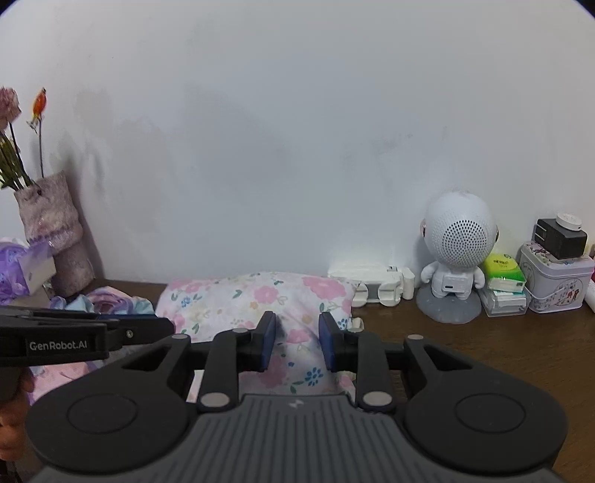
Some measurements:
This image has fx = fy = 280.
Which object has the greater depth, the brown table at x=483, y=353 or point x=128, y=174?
Point x=128, y=174
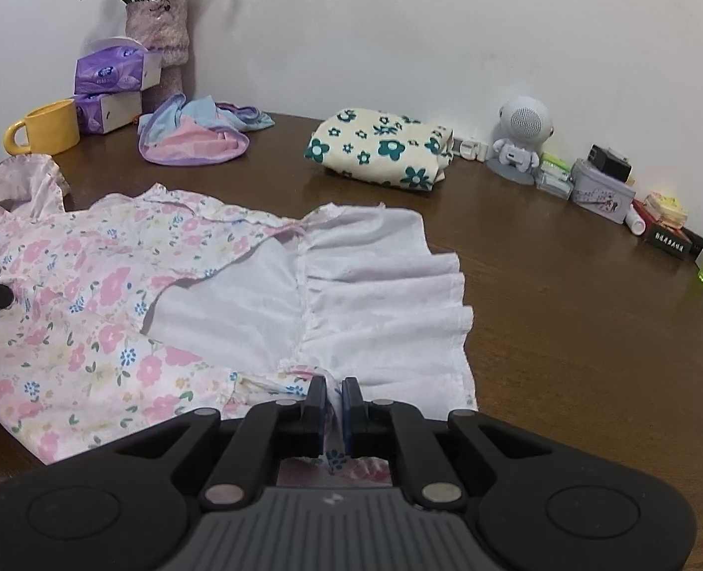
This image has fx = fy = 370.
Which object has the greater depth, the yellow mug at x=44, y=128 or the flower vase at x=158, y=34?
The flower vase
